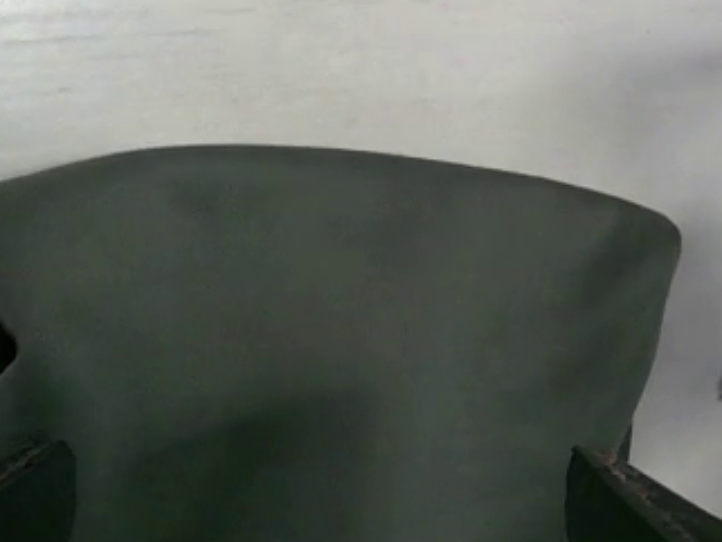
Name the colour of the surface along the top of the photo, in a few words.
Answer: Pale grey or off-white.
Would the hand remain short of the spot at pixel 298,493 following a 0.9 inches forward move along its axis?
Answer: yes
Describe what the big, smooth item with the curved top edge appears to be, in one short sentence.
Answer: It looks like a sheet or panel of smooth material with rounded corners, but exactly what it is isn't clear.
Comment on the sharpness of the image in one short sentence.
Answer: The image is rather soft and blurry, with little fine detail.
